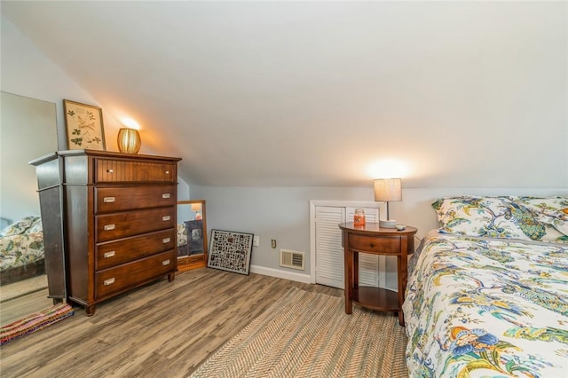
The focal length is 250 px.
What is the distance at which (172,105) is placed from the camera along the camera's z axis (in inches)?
86.9

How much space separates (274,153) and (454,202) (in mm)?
1522

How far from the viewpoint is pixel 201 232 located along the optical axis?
323 cm

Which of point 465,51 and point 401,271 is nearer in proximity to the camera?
point 465,51

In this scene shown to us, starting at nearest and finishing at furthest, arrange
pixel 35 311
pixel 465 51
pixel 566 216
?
1. pixel 465 51
2. pixel 566 216
3. pixel 35 311

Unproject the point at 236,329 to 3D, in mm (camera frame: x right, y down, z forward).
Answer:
(-344, 1020, 1837)

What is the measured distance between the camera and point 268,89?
5.84 ft

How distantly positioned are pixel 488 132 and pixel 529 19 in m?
0.68

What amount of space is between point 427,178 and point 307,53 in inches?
55.5

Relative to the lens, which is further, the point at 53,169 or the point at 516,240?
the point at 53,169

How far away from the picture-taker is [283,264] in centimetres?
284

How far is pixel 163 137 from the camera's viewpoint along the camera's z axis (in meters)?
2.71

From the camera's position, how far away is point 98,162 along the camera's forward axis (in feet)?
6.54

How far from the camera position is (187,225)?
3148 millimetres

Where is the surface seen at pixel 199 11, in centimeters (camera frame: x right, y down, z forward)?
(-48, -101, 144)

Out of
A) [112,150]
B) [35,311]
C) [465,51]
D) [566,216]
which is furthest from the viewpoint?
[112,150]

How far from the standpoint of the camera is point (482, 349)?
65 centimetres

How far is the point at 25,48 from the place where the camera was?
2117 millimetres

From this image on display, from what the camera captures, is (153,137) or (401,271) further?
(153,137)

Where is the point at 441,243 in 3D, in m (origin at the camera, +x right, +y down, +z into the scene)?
(0.98, 0.34, 1.57)

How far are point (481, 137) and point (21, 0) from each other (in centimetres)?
333

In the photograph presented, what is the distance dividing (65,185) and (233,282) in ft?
5.68

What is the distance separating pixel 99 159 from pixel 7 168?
659 millimetres
